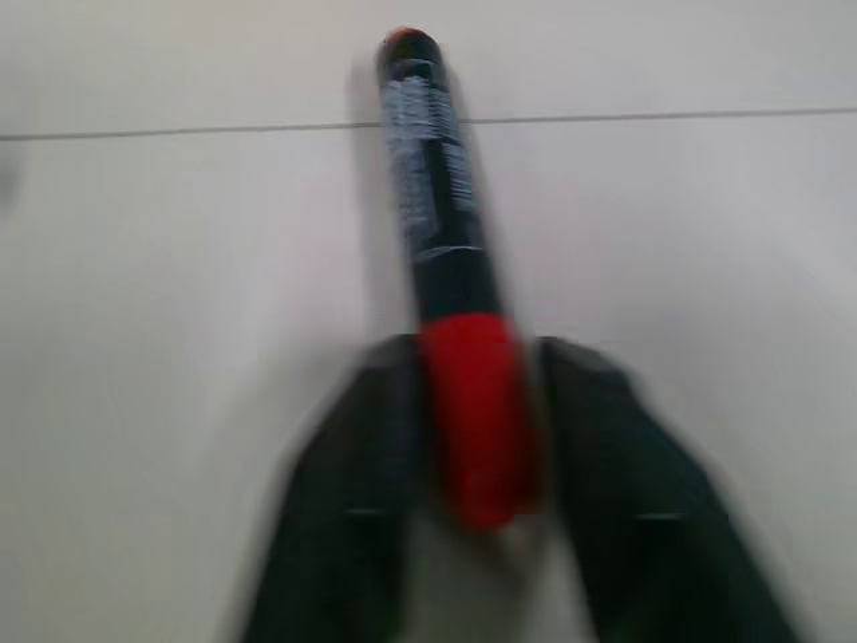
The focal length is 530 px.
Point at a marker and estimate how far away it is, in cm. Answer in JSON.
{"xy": [469, 347], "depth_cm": 9.0}
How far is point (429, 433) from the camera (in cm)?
8.8
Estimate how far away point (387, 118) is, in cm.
12.3
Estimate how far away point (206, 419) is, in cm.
10.3
